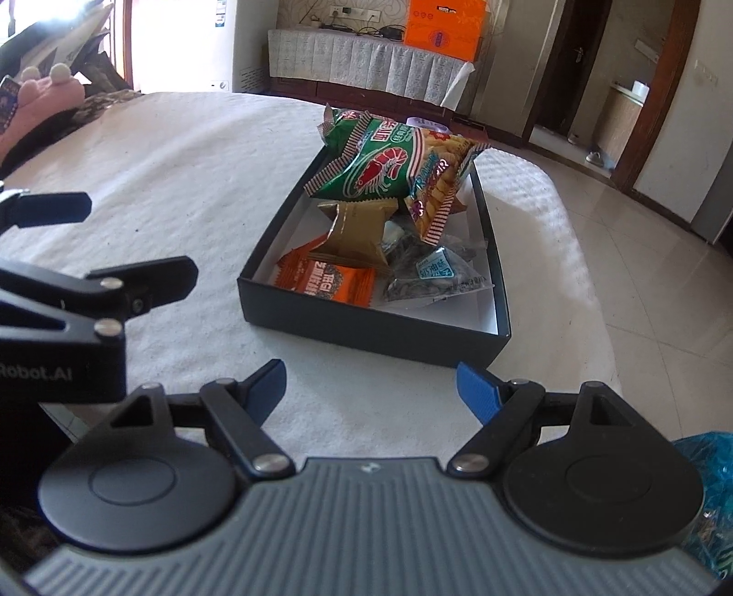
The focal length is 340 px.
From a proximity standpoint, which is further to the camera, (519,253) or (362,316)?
(519,253)

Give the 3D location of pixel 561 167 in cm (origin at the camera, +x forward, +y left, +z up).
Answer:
(203.6, -133.1, 80.7)

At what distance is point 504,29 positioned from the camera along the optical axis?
61.15 inches

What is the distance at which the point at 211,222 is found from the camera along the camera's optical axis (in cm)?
29.0

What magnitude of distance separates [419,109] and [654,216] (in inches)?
77.88

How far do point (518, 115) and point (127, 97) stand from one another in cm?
217.8

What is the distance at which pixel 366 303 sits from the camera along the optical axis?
8.84 inches

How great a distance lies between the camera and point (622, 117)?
7.114 ft

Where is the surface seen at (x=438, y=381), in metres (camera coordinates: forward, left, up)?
(0.209, -0.042, -0.064)

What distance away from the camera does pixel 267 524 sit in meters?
0.043

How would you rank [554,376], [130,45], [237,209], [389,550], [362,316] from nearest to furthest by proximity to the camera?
[389,550] → [362,316] → [554,376] → [237,209] → [130,45]

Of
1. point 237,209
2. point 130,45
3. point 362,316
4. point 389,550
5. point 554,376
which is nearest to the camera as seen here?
point 389,550

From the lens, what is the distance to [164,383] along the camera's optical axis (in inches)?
6.79

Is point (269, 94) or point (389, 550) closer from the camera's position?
point (389, 550)

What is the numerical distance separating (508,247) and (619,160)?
2.930 meters

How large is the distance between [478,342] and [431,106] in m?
1.857

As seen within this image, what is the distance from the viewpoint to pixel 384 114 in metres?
1.830

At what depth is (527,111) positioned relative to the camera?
1.890 m

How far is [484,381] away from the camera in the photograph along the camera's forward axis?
0.100m

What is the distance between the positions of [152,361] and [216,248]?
0.380 feet

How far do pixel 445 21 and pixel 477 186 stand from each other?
1634mm

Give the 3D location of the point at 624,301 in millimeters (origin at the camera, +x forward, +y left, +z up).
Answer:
(1072, -993, -81)

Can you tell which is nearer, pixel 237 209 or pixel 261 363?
pixel 261 363
